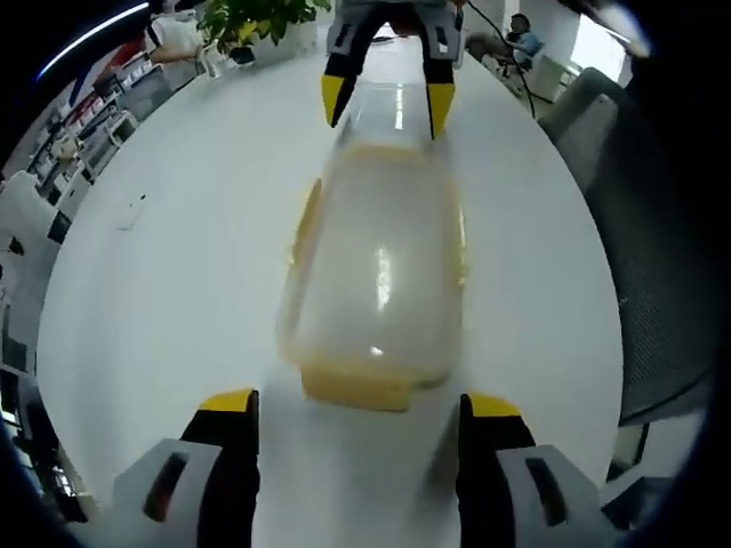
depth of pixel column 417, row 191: 0.184 m
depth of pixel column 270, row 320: 0.151 m
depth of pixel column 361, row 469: 0.111 m
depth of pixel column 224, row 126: 0.275 m
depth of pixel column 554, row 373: 0.121 m
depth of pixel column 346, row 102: 0.167 m
